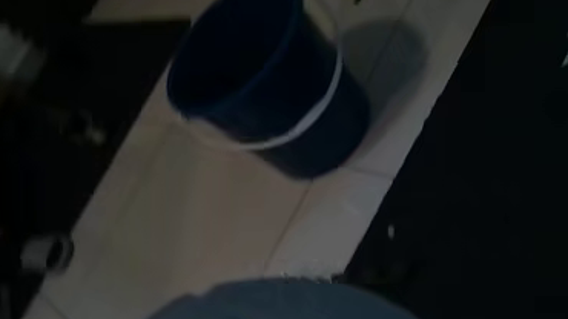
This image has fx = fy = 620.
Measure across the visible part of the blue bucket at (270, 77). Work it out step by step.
Physical size ≈ 32.5 cm
Endpoints: (205, 12), (348, 155)
Size in the image = √((348 − 205)² + (155 − 12)²) = 202 px
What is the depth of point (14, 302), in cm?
148.2
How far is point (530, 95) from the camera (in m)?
0.81
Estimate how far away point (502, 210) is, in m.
0.76
